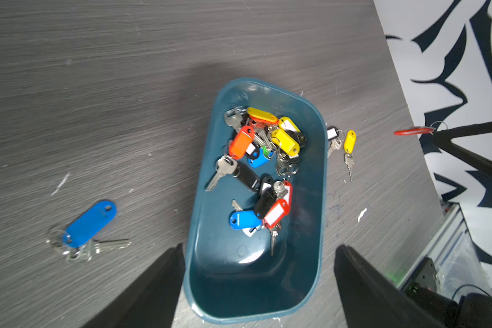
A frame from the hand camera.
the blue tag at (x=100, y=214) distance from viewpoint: 20.2 centimeters
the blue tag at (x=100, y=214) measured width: 2.3 centimeters
